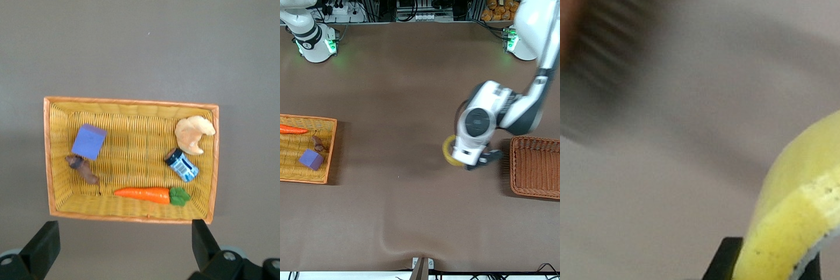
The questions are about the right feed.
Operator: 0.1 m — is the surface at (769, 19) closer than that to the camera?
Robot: No.
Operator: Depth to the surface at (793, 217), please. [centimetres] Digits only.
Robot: 11.8
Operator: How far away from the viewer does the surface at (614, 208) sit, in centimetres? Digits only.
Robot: 36.7
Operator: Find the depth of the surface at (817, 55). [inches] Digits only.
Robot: 10.8
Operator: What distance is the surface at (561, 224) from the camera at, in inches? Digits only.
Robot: 15.4
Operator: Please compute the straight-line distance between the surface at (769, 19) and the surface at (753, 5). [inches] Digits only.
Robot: 0.5
